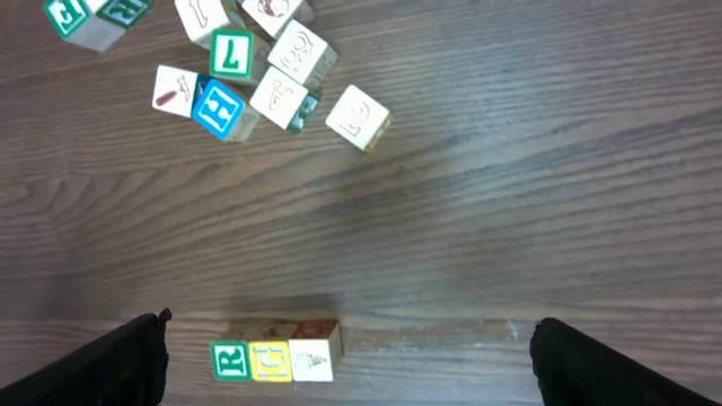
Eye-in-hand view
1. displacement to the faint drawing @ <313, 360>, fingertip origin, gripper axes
left 0.032m, then down 0.133m, then forward 0.111m
